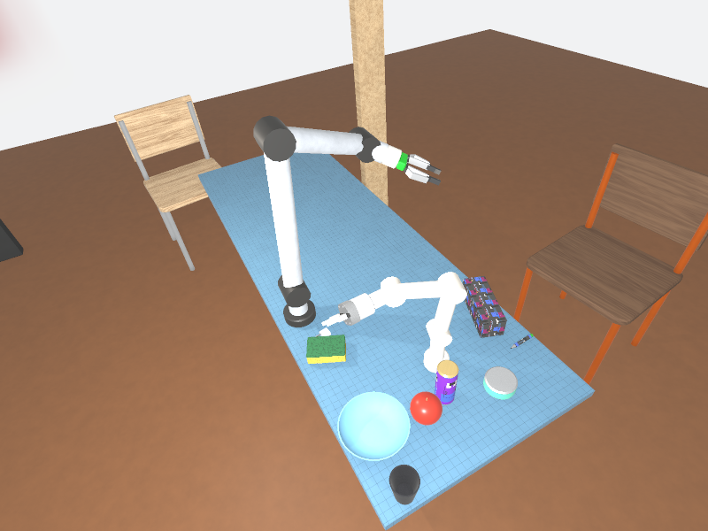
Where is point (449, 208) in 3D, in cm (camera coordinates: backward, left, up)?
(-286.8, -64.4, 38.7)

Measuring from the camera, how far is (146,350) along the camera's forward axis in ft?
7.057

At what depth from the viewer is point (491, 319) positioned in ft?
4.061

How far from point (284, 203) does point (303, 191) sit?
0.908 m

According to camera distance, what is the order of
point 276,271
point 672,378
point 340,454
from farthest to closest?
1. point 672,378
2. point 340,454
3. point 276,271

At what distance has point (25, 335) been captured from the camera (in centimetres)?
228.5

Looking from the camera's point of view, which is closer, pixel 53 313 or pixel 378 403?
pixel 378 403

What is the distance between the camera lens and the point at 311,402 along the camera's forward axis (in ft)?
6.116

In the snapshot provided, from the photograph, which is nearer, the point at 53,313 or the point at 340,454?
the point at 340,454

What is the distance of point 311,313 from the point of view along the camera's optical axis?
1.354 meters

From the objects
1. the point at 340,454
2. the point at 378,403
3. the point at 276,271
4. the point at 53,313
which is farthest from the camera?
the point at 53,313

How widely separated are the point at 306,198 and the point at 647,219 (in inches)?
55.03

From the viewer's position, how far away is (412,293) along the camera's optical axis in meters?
1.048

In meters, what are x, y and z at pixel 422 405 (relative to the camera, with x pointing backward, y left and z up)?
(-1.048, -0.170, -0.347)

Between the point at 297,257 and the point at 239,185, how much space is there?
100.0cm

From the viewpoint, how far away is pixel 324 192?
1948 mm

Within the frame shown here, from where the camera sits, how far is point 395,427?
1.079 metres

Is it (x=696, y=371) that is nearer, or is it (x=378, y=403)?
(x=378, y=403)

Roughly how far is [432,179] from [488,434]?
71.6 centimetres

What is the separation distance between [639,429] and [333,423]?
4.354 ft

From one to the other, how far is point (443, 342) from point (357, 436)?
1.071 ft

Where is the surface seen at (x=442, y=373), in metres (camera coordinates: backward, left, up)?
(-1.043, -0.217, -0.265)

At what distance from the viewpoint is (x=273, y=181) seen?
1040 millimetres
